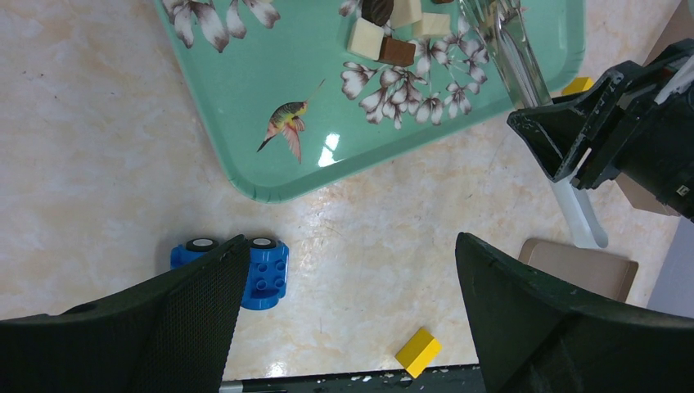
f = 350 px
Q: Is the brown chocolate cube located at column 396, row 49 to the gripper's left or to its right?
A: Right, as far as I can tell.
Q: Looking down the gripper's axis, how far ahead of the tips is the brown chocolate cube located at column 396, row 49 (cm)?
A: 22.3cm along the approach axis.
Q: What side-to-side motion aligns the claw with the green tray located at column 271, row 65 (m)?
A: Maybe 0.066m to the left.
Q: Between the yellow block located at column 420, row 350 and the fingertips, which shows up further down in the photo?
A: In the photo, the yellow block located at column 420, row 350 appears further down.
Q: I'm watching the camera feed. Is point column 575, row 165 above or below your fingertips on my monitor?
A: Point column 575, row 165 appears above the fingertips in the image.
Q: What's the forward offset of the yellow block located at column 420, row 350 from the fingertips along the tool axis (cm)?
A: Approximately 5.0cm.
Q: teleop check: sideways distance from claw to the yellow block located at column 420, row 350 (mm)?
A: 80mm to the right, more or less.
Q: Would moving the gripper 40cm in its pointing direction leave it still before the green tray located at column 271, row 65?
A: no
